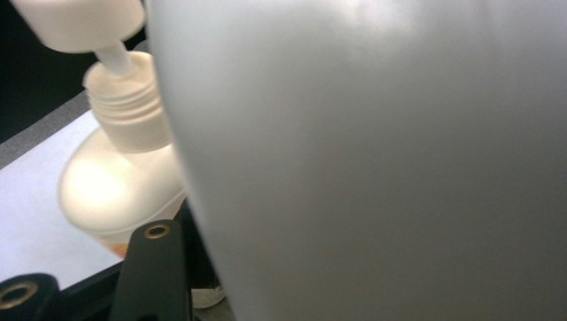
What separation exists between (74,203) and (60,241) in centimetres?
23.0

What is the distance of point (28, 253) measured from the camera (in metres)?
0.284

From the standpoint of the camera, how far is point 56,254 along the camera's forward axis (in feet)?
0.928

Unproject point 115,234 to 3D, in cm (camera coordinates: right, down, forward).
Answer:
(-6.9, 3.1, 11.9)

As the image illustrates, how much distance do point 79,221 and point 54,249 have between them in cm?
23.0

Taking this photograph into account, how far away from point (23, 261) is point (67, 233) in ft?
0.134

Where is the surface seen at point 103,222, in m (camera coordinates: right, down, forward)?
(-0.073, 0.025, 0.117)

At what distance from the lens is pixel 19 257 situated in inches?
11.08

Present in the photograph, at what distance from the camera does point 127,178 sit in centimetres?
12.0

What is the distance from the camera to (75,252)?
0.932ft

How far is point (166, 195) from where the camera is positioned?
10.2cm

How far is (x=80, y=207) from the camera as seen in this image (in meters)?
0.117

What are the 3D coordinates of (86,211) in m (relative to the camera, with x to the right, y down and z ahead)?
(-0.080, 0.021, 0.117)

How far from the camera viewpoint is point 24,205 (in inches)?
12.40

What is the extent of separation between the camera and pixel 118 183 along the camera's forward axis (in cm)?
11.9
